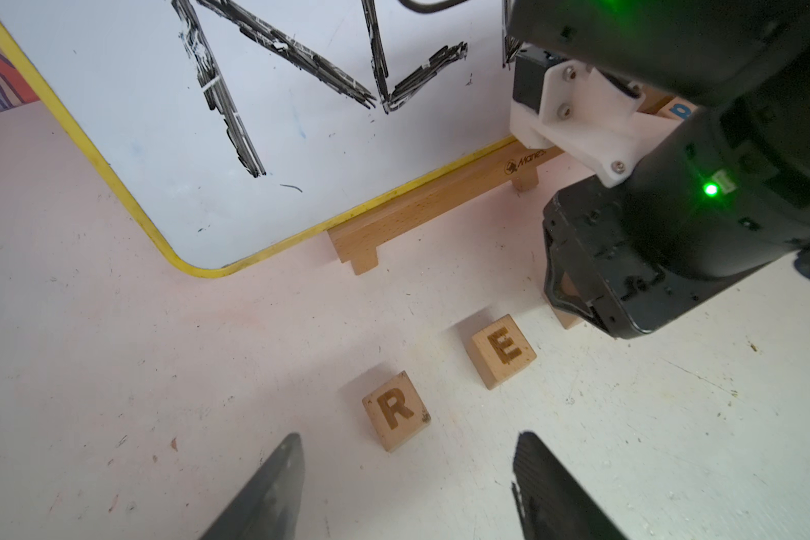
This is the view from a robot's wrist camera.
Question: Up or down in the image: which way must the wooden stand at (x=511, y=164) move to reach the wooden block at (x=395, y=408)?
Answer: down

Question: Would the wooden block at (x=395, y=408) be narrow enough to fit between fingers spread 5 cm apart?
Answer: yes

